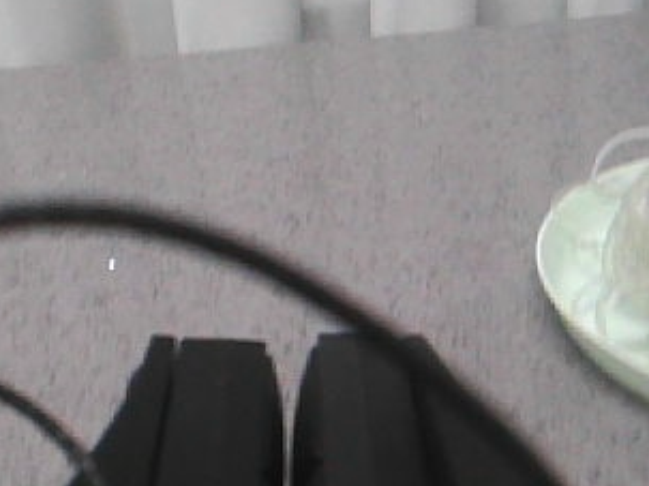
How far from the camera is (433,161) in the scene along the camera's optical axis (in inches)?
20.18

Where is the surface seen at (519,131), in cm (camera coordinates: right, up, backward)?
(9.9, 5.7, -53.5)

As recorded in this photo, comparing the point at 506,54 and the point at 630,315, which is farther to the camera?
the point at 506,54

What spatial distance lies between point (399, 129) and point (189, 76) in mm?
165

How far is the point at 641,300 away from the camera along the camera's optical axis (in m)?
0.36

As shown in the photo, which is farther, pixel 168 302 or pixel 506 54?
pixel 506 54

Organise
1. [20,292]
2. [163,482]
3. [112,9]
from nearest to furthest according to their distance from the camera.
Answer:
1. [163,482]
2. [20,292]
3. [112,9]

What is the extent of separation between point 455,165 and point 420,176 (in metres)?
0.02

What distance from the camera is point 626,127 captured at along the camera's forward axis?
0.53 m

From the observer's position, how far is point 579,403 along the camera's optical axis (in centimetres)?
34.4

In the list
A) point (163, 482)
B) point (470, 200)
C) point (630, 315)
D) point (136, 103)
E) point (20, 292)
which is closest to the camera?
point (163, 482)

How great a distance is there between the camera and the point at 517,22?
28.18 inches

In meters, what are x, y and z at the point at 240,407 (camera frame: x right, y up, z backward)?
(-0.008, -0.015, -0.099)

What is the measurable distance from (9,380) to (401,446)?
0.31m

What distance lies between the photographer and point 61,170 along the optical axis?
0.54 meters

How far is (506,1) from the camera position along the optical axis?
28.15 inches

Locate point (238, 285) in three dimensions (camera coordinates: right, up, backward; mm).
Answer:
(-35, -17, -424)

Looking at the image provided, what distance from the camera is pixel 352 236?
453mm

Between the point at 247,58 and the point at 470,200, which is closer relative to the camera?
the point at 470,200

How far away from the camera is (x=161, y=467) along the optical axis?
90mm

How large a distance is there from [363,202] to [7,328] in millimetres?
166

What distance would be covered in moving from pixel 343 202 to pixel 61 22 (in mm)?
315

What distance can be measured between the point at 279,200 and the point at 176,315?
10.0 centimetres
